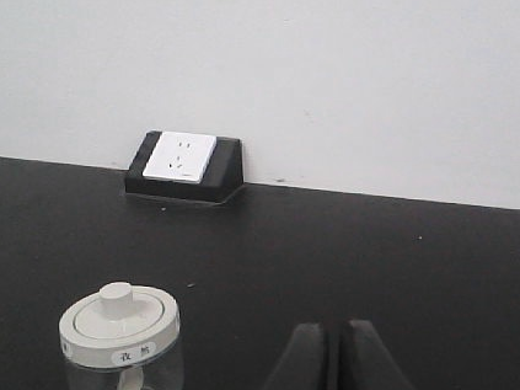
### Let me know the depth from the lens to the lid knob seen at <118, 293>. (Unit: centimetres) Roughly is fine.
roughly 42 centimetres

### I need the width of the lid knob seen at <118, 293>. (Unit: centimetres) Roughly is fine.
roughly 2 centimetres

